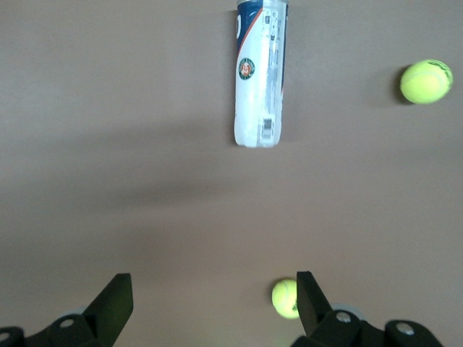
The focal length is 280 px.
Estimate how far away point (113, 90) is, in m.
0.467
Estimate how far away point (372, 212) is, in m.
0.542
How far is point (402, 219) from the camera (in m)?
0.548
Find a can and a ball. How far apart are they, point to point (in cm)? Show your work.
Can: pixel (262, 18), depth ≈ 37.6 cm
Ball: pixel (427, 81), depth ≈ 42.3 cm
Difference in the image plane ≈ 26.5 cm
Depth difference = 42.3 − 37.6 = 4.7 cm
Straight-line distance = √(difference in the image plane² + depth difference²) = √(26.5² + 4.7²) = 26.9 cm
